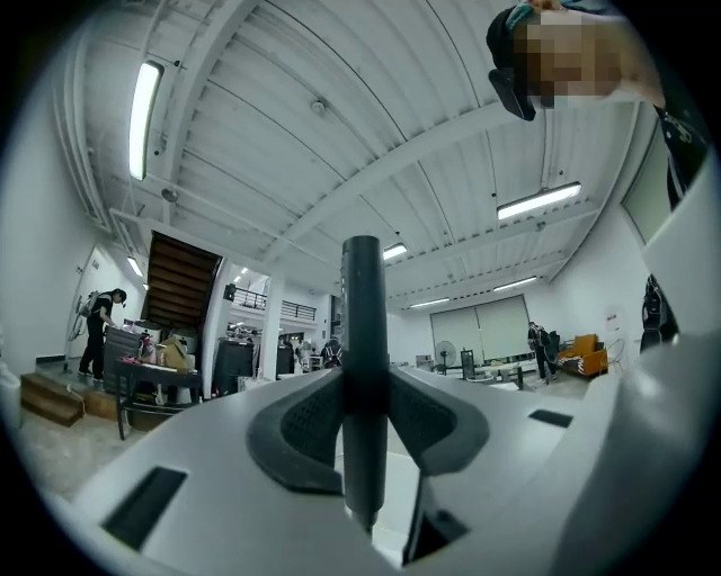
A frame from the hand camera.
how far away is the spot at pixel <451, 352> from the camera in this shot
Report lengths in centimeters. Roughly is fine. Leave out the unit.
450
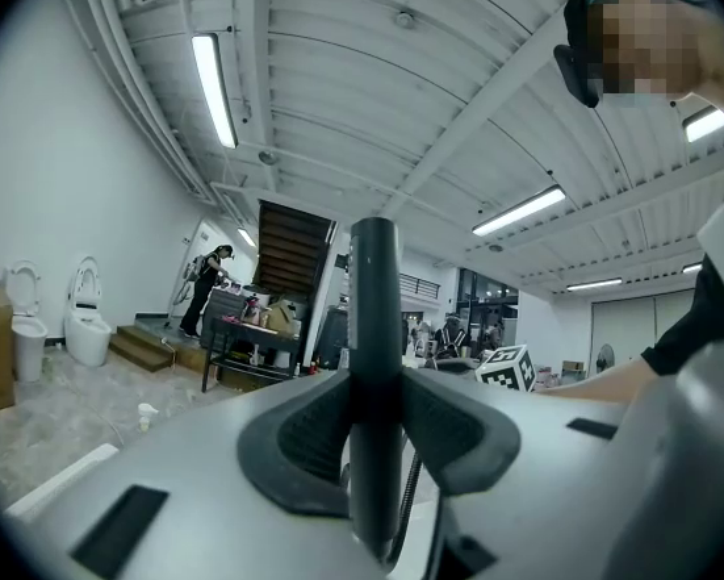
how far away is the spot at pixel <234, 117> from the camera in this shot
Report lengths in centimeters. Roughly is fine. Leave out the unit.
143
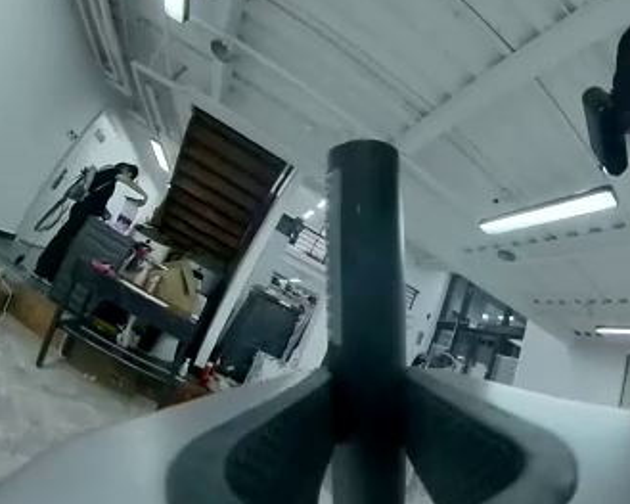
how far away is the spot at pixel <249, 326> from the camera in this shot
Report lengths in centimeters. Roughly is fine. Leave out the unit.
280
